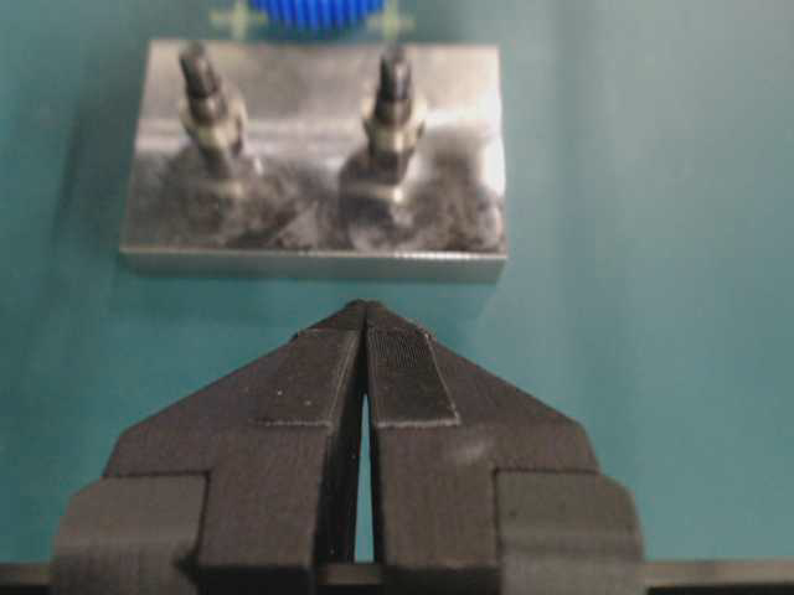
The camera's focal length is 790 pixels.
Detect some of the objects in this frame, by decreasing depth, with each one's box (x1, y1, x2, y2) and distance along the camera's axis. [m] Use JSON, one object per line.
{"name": "silver metal block", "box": [120, 40, 507, 281], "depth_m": 0.310}
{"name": "metal bolt", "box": [180, 42, 227, 123], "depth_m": 0.285}
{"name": "metal bolt", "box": [376, 46, 413, 125], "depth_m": 0.282}

